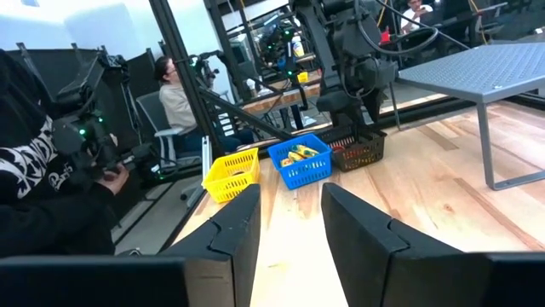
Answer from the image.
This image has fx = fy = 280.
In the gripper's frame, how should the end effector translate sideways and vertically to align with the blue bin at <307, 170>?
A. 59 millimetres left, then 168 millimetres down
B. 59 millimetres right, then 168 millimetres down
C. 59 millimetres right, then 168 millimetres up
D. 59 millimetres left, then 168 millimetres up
B
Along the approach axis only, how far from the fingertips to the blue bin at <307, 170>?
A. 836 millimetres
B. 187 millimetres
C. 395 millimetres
C
